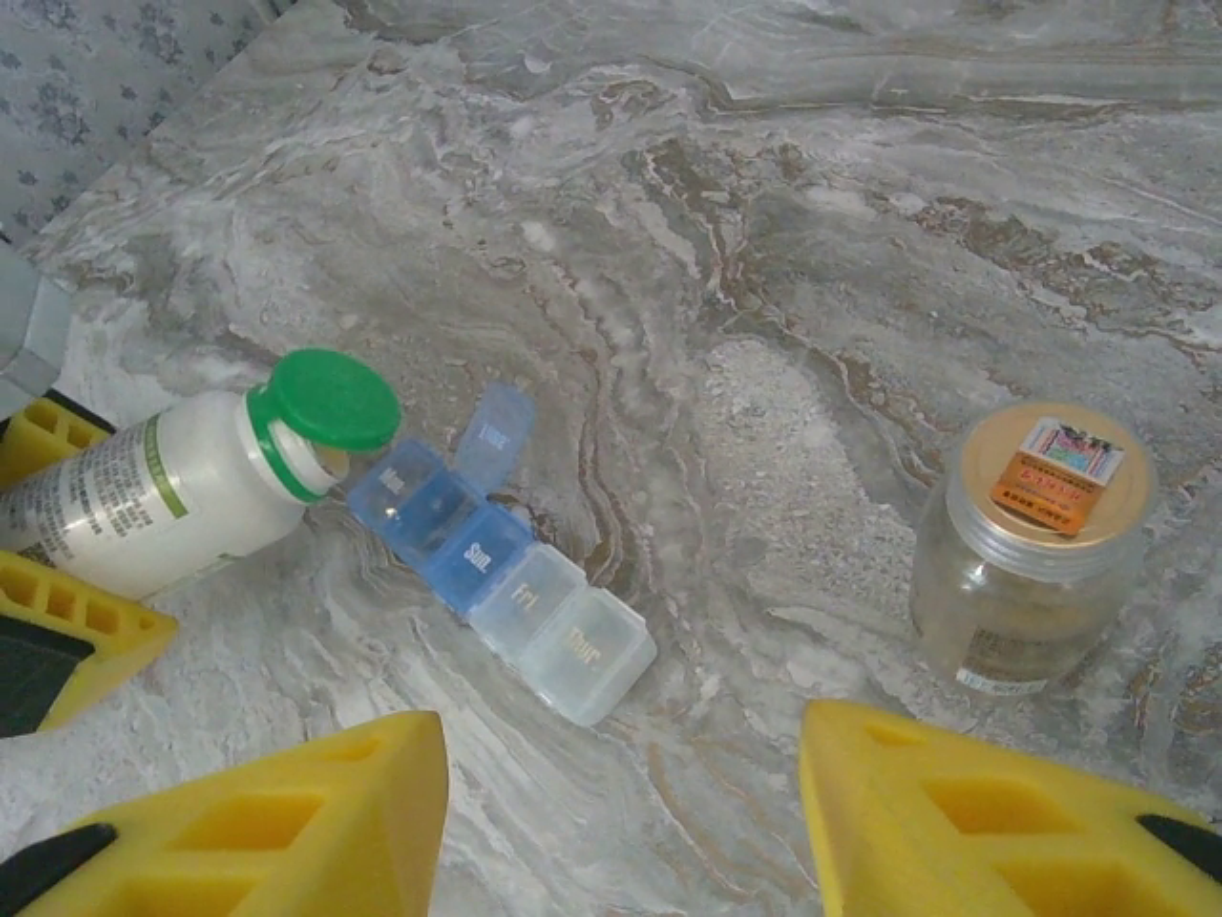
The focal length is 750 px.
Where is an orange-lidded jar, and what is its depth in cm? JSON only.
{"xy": [1030, 545], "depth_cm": 15.6}
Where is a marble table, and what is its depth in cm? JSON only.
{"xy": [802, 247], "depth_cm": 34.9}
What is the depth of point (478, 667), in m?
0.277
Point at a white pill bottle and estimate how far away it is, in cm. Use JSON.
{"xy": [153, 486], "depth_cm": 20.8}
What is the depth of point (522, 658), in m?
0.249
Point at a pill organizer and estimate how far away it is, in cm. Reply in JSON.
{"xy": [501, 574], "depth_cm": 26.9}
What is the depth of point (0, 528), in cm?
20.9
